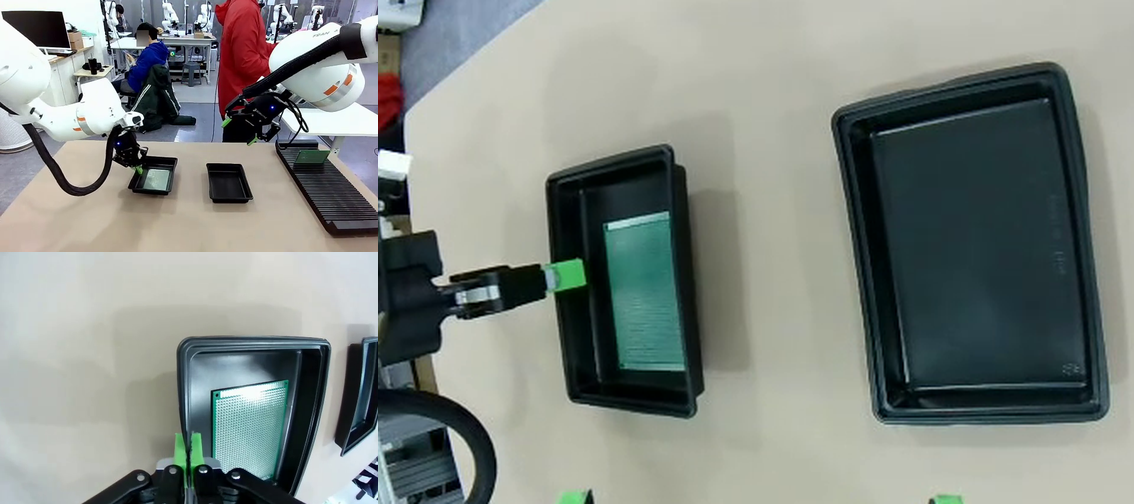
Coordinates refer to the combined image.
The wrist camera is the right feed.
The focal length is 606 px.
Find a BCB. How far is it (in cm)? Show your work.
Position in the image: (639, 313)
Edges: (636, 217), (652, 369)
Size in the image = sqrt((652 - 636)^2 + (369 - 217)^2) = 153 px
Physical size ≈ 12.0 cm
Distance from the camera = focal length * physical size / size in the image = 606 * 12.0 / 153 = 47.5 cm
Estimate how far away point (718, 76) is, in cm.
41.4
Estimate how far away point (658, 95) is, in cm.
44.8
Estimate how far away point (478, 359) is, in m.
0.665
